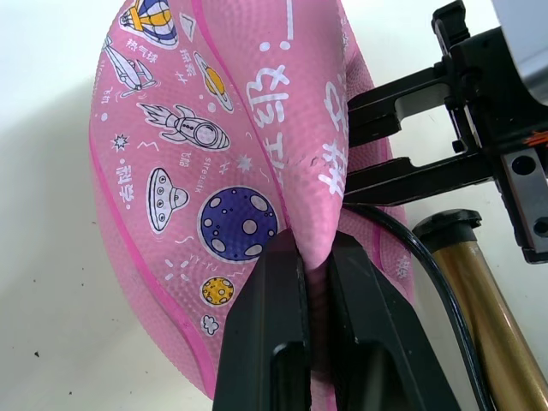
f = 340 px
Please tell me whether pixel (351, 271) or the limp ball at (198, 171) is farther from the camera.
limp ball at (198, 171)
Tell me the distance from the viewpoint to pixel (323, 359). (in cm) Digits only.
7.2
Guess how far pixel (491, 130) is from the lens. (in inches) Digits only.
4.5
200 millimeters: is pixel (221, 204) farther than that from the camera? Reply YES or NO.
NO.
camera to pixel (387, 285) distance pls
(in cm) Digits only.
6.8
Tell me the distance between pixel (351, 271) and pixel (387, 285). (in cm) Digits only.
0.8
